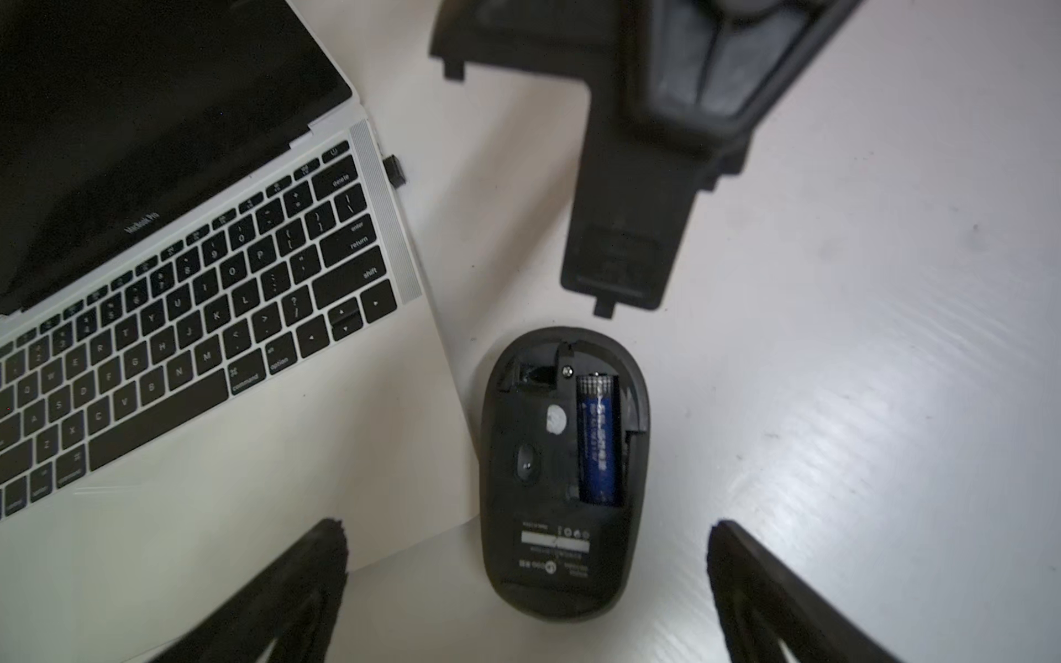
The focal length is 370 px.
the blue battery @ (599, 436) width (real) ... 1.5 cm
front-most of the wireless mouse receiver @ (394, 170), the blue battery @ (599, 436) ... the blue battery
